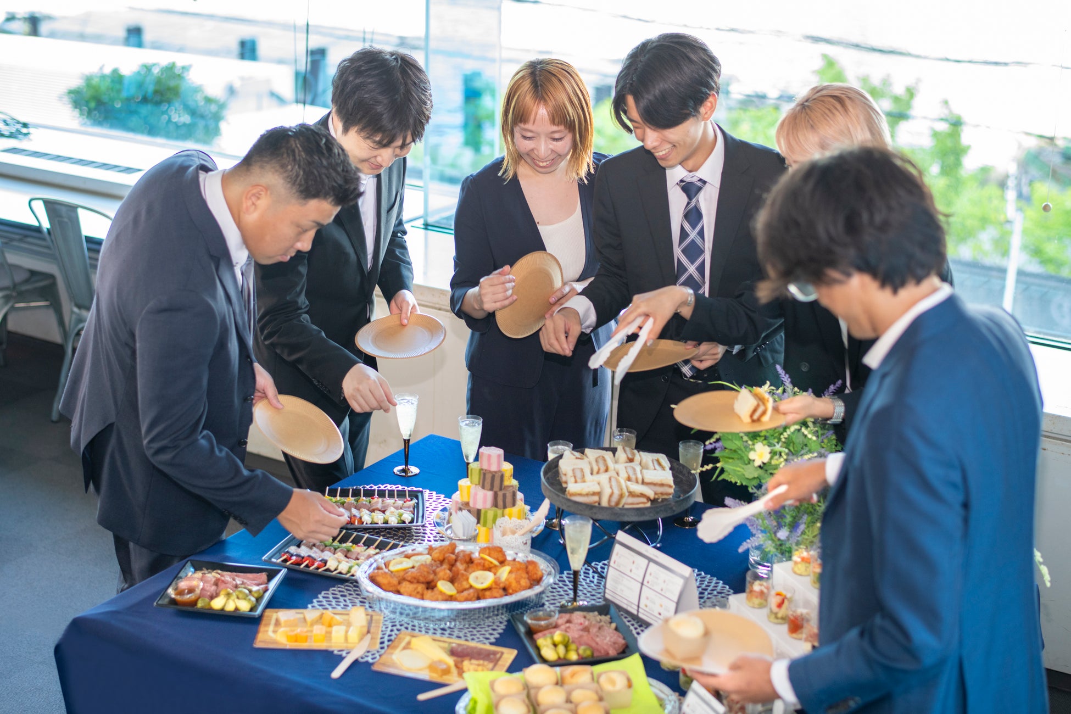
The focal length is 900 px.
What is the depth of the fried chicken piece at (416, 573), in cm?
168.1
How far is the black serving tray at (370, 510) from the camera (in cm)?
213.1
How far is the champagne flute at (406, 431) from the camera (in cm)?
231.1
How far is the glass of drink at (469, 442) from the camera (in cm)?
222.4
